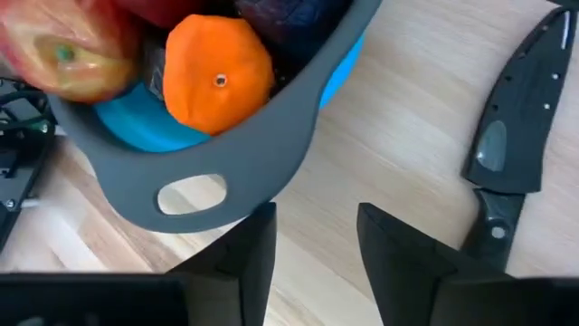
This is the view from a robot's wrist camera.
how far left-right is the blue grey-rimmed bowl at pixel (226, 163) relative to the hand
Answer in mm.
left 33

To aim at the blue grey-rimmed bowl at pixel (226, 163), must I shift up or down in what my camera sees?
up

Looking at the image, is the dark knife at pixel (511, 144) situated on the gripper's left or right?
right

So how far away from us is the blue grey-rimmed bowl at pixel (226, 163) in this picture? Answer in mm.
105

